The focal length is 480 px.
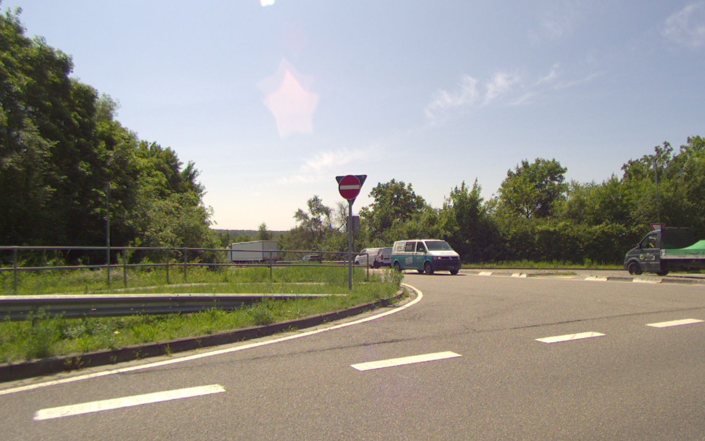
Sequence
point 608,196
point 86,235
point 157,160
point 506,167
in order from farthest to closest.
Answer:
point 506,167, point 608,196, point 157,160, point 86,235

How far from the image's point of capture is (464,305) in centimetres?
991

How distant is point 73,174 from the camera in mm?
22864

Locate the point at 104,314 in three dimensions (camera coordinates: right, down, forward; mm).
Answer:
(-3624, 1319, 7039)

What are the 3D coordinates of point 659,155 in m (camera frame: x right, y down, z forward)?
(28.46, -5.77, 45.05)

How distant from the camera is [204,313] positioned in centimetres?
733

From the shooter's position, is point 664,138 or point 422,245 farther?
point 664,138

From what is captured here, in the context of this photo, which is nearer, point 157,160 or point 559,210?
point 157,160

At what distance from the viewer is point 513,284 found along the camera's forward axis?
49.8ft

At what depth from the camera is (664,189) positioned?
3781 centimetres

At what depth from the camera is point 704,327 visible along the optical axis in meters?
7.75

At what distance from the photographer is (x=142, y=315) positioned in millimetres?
7101

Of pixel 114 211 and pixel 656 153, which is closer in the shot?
pixel 114 211

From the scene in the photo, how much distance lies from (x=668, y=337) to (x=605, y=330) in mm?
816

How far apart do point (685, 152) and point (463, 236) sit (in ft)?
79.1

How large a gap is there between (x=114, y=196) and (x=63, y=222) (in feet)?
9.29

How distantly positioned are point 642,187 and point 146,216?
121 ft

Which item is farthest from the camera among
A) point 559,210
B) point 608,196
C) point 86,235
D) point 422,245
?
point 559,210

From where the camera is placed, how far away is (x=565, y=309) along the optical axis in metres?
9.40

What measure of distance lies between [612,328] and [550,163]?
1732 inches

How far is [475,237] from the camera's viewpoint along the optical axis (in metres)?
43.4

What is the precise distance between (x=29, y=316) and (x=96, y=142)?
21.5m

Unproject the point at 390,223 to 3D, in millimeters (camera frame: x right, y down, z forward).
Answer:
(3984, 346, 50456)
